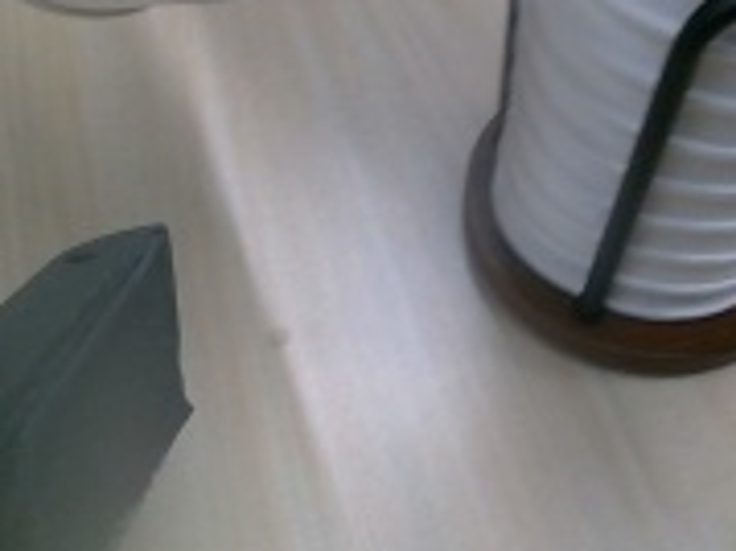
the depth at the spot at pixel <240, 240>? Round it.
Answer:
about 27 centimetres
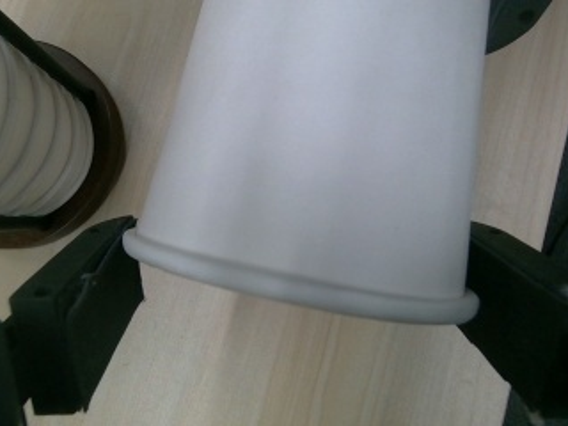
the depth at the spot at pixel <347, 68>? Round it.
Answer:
about 6 centimetres
